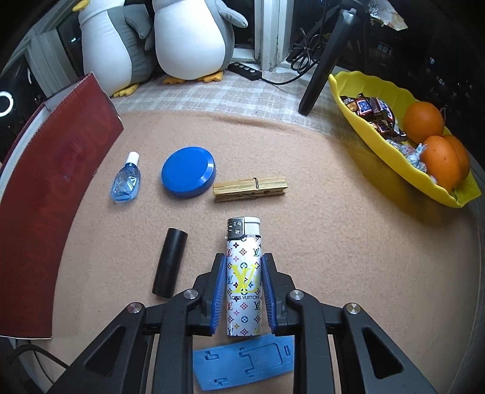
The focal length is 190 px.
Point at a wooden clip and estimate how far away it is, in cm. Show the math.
Location: (255, 188)
Edges: (213, 194), (286, 183)
Size in pixels = sqrt((286 - 213)^2 + (194 - 183)^2) = 74 px
Actual size: about 6.0 cm
Distance from the camera = focal length * actual size / size in pixels = 190 * 6.0 / 74 = 15.4 cm
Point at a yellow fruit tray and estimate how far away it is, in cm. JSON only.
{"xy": [346, 84], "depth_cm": 18.0}
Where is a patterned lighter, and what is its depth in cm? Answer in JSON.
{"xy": [243, 285], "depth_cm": 11.0}
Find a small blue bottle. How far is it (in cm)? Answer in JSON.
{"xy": [127, 181], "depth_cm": 15.3}
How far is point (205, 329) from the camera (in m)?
0.06
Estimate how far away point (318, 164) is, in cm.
17.1
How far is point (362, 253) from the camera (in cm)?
13.5
